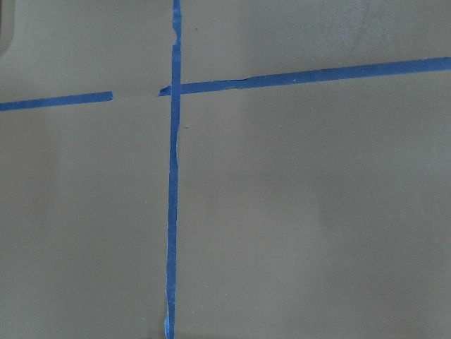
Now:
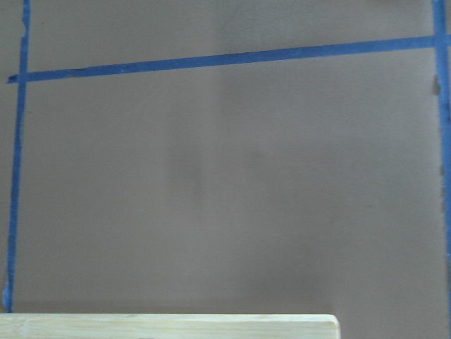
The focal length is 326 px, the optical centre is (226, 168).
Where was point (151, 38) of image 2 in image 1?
[329, 41]
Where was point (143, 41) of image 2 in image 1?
[319, 45]
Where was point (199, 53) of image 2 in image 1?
[394, 57]
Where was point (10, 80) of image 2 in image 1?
[161, 93]
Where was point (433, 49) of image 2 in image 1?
out of view
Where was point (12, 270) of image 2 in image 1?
[172, 299]
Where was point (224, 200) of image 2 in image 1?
[432, 235]
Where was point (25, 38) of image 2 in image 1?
[177, 46]
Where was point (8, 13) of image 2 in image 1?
[156, 19]
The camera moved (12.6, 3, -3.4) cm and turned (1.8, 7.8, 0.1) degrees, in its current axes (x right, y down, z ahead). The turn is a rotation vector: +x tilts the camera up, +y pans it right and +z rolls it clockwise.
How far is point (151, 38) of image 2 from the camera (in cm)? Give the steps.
Match in image 1: (329, 41)
Lens distortion: small
With the camera's turn undone = (329, 41) rotated by (-1.8, -7.8, -0.1) degrees = (281, 56)
Parallax in x = 281 − 151 = 130 px
Pixels from centre = 281 − 226 = 55 px
Depth = (focal length × move right − pixels from centre × move ahead) / parallax = (326 × 12.6 − 55 × (-3.4)) / 130 = (4107.6 − (-187)) / 130 = 4294.6 / 130 = 33.0 cm
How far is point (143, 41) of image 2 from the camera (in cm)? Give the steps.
Match in image 1: (319, 45)
Lens distortion: small
With the camera's turn undone = (319, 45) rotated by (-1.8, -7.8, -0.1) degrees = (272, 60)
Parallax in x = 272 − 143 = 129 px
Pixels from centre = 272 − 226 = 46 px
Depth = (focal length × move right − pixels from centre × move ahead) / parallax = (326 × 12.6 − 46 × (-3.4)) / 129 = (4107.6 − (-156.4)) / 129 = 4264 / 129 = 33.1 cm
